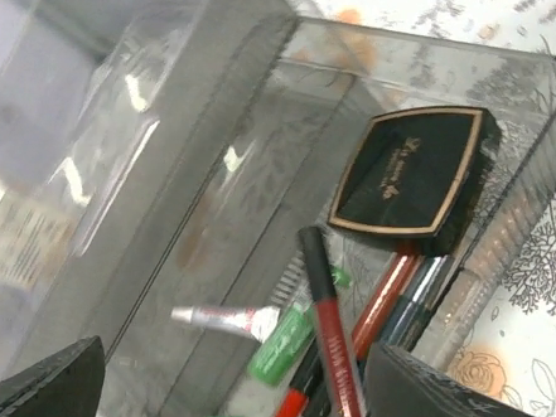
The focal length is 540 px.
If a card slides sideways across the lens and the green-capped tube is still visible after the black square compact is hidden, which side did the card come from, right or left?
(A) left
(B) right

(B) right

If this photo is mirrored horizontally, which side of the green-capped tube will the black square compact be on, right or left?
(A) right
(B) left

(B) left

